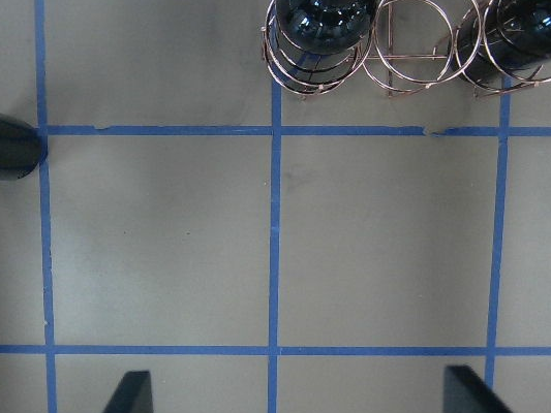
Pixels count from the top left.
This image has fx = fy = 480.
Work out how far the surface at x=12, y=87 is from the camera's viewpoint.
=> 49.2 centimetres
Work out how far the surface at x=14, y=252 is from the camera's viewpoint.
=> 51.1 centimetres
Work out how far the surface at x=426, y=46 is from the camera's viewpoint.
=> 50.1 centimetres
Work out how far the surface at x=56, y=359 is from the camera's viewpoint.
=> 52.6 centimetres
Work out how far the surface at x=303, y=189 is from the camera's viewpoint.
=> 51.3 centimetres
